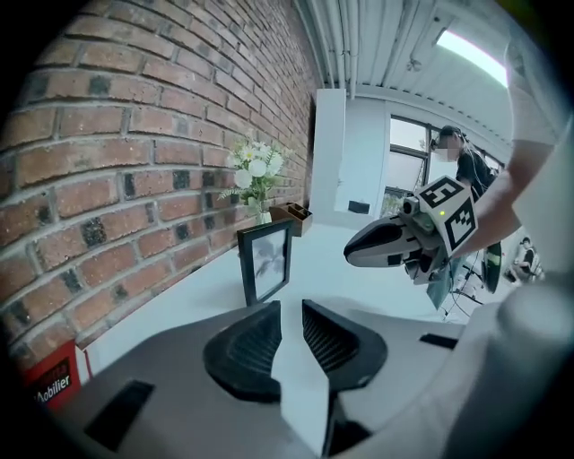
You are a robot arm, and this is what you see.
Is the point at 329,258 farther from the camera than the point at 385,192? Reply YES or NO.
NO

Which is the more distant of the point at 313,306 and the point at 298,130?
The point at 298,130

Estimate depth: the point at 318,195. Roughly is fine. Write numbers in words.
One hundred twenty-one centimetres

For this image, determine the depth of the point at 312,324. Roughly is fine. Write numbers in words.
Nine centimetres

